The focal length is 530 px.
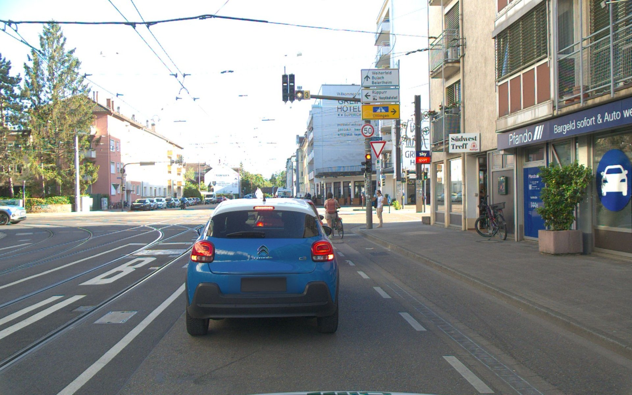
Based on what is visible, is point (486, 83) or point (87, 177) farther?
point (87, 177)

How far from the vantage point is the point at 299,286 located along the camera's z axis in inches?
217

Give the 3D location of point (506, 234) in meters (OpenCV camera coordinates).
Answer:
(5.24, 1.08, 15.04)

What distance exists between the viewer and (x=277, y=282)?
5503 mm

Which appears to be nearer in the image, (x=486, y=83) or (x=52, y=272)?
(x=52, y=272)

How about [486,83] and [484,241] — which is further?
[486,83]

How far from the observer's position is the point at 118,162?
7266 centimetres

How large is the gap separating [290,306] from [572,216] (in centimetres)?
826

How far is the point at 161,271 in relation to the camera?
10.9 meters

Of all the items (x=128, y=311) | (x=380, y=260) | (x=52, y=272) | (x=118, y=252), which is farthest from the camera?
(x=118, y=252)

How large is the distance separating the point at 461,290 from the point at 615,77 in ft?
17.8

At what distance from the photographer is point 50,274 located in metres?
10.6

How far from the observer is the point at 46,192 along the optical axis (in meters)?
59.8

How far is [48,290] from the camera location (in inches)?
354

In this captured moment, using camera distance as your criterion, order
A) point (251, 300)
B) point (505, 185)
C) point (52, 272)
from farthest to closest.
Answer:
point (505, 185), point (52, 272), point (251, 300)

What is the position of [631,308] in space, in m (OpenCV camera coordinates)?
(3.77, 1.33, 6.45)

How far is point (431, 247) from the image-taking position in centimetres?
1415

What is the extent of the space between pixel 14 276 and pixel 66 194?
63.6m

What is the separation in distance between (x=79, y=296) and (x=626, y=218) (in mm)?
11047

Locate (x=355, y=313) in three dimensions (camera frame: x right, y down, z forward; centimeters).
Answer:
(46, 153, 712)

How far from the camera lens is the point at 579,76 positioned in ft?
35.7

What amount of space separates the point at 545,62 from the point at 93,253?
12.2 m

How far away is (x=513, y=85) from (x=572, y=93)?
2.64m
